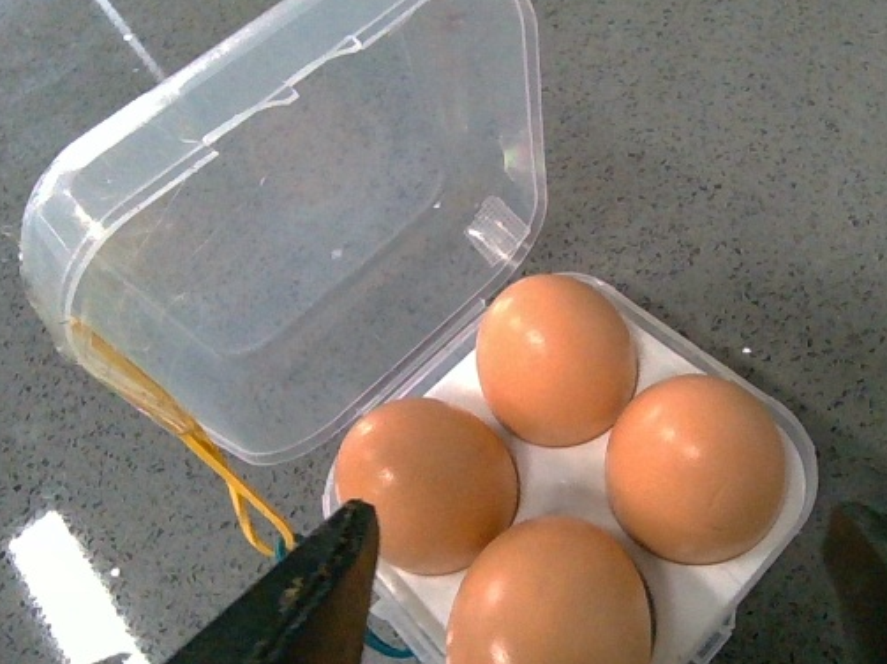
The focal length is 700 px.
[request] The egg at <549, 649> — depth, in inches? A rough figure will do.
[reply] 5
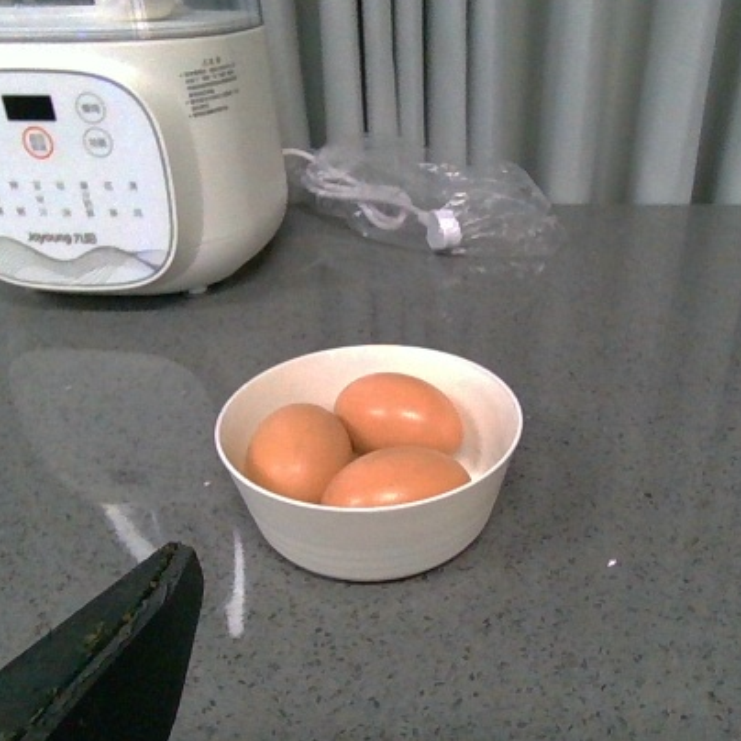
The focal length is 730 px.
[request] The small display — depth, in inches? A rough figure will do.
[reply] 16
